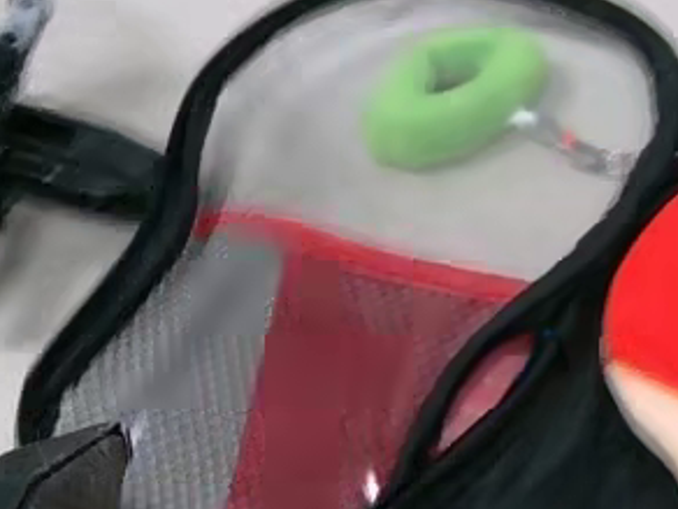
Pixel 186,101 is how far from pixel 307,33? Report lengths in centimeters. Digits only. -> 6.9
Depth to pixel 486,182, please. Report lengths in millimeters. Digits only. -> 352
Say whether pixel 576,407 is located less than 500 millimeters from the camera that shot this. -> Yes
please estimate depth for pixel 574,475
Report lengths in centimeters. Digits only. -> 25.0
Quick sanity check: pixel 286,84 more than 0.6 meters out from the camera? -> No
